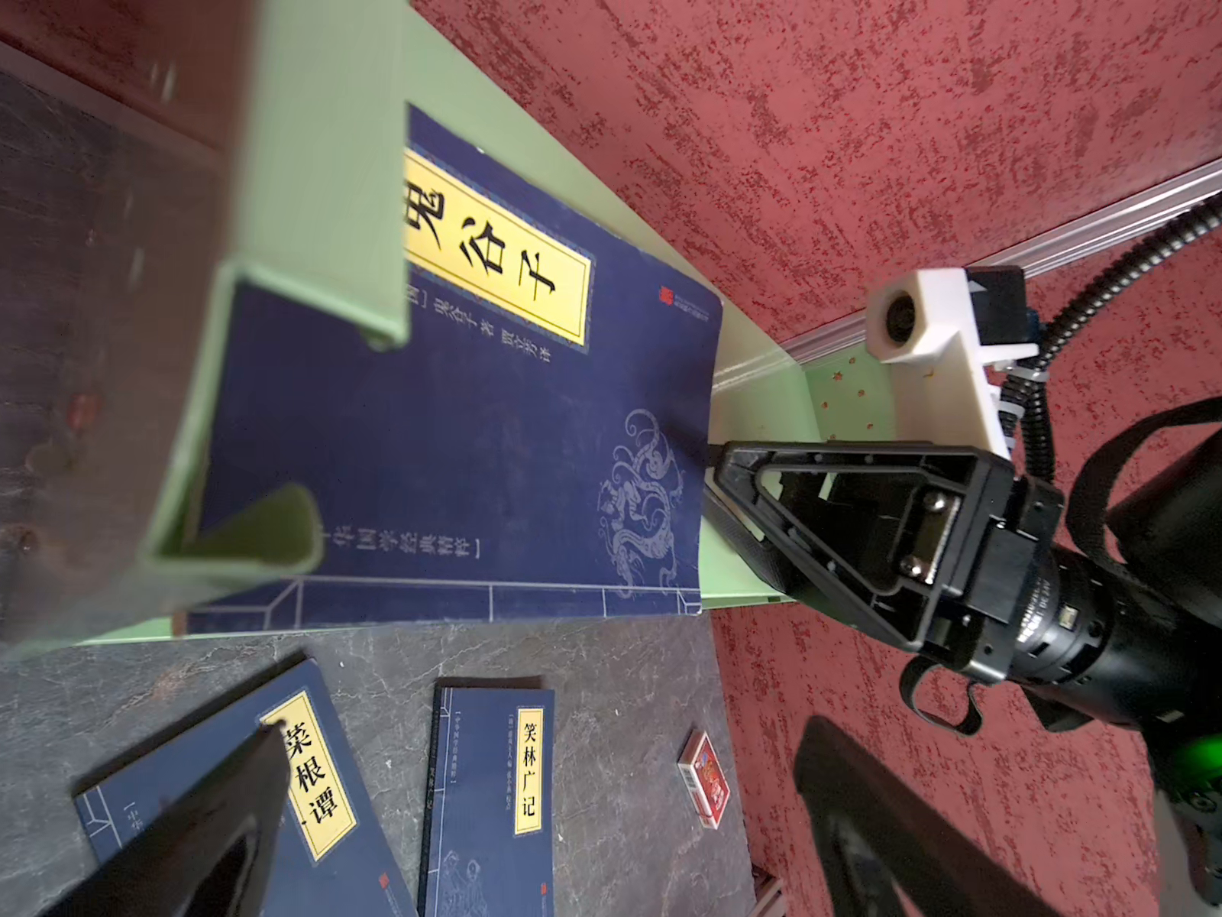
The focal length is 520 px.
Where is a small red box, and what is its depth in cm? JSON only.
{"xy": [699, 766], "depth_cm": 66.5}
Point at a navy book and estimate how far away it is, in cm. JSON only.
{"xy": [496, 453], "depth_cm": 15.1}
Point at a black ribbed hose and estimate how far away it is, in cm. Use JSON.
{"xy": [1040, 428], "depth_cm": 22.5}
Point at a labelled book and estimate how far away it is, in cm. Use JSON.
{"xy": [490, 766], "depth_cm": 44.5}
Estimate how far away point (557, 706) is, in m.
0.533
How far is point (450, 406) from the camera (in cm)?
14.4
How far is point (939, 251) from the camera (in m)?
0.644
